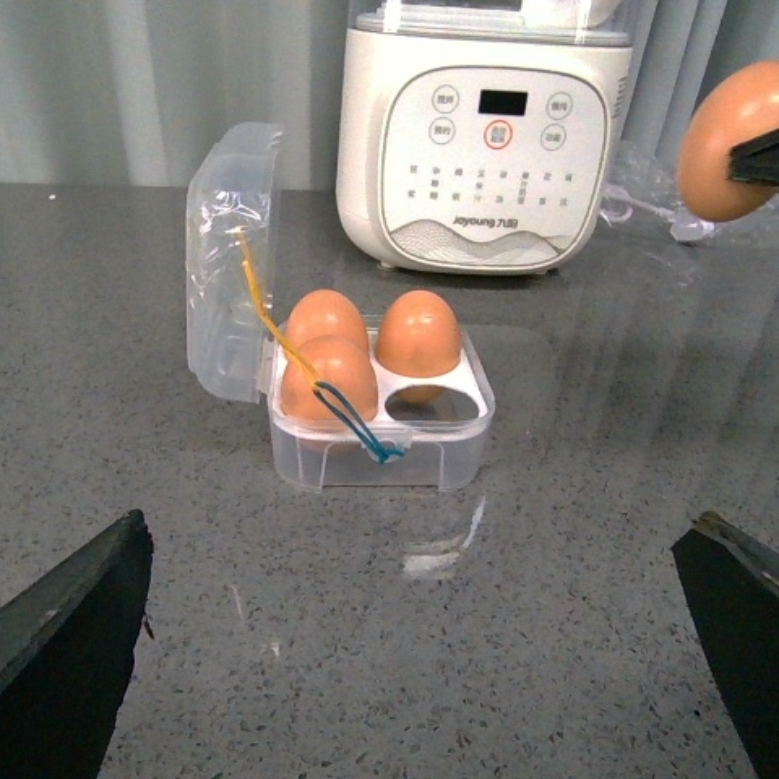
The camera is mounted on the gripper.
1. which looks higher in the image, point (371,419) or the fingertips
Point (371,419)
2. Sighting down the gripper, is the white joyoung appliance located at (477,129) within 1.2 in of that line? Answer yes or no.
No
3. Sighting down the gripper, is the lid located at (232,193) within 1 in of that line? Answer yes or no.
No
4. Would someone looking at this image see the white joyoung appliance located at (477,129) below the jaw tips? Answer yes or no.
No
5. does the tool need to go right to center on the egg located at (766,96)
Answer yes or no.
Yes
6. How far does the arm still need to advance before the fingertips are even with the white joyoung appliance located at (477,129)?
15.0 in
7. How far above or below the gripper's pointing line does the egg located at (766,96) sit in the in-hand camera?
2.0 in up
